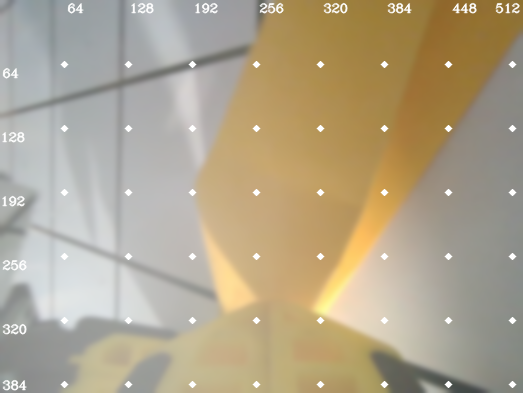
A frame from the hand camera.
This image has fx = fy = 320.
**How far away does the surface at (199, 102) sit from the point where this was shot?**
14.1 centimetres

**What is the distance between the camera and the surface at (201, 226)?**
14.3 centimetres

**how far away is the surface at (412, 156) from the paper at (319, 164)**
2.4 centimetres

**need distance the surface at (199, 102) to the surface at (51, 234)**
18.7 centimetres

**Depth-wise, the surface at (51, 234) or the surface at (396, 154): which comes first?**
The surface at (396, 154)

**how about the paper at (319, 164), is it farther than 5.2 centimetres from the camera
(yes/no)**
Yes

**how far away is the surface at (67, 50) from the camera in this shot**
22.2 centimetres

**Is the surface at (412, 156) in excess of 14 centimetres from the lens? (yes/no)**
No

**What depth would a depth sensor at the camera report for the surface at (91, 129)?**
20.4 centimetres

